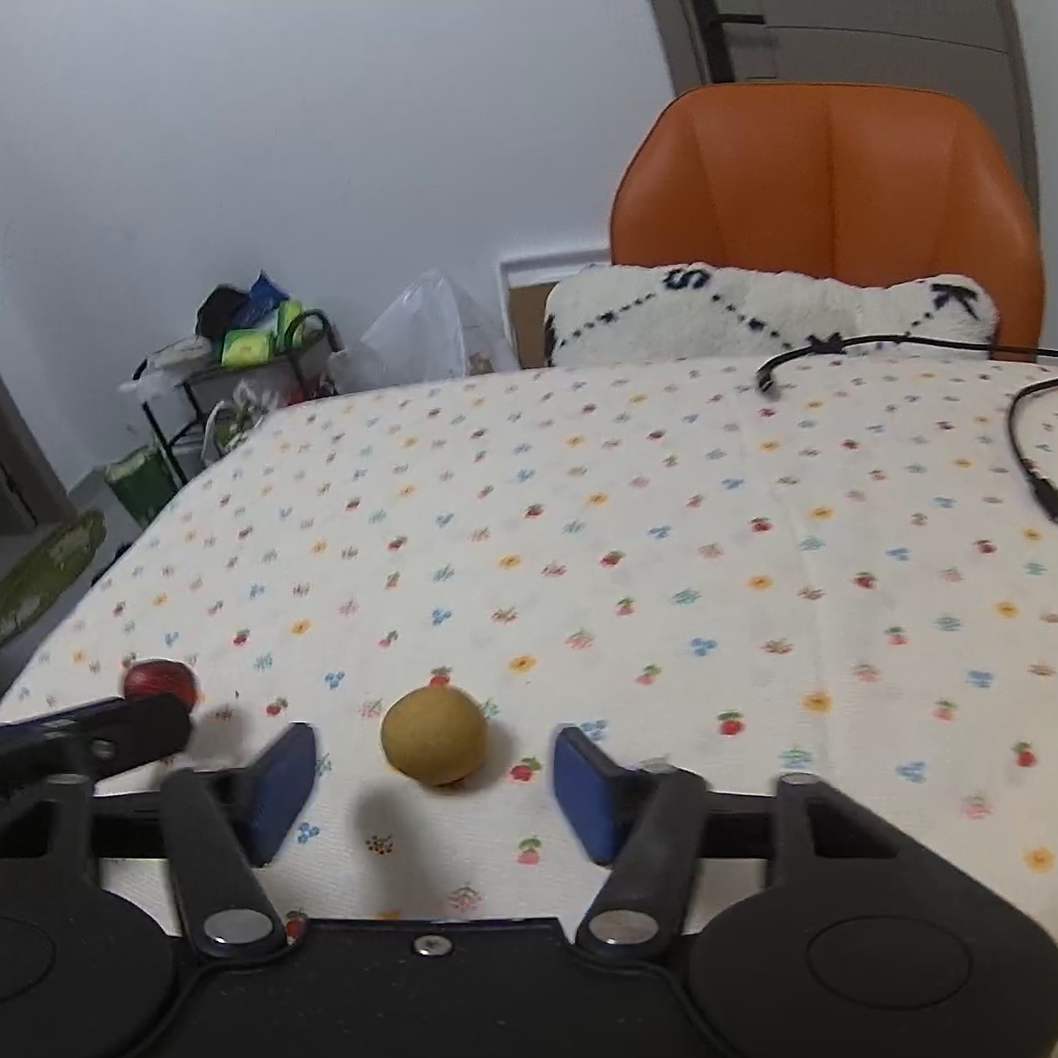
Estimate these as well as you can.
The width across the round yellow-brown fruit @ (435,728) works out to 2.7 cm.
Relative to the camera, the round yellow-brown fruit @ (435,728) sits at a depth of 16.0 cm.
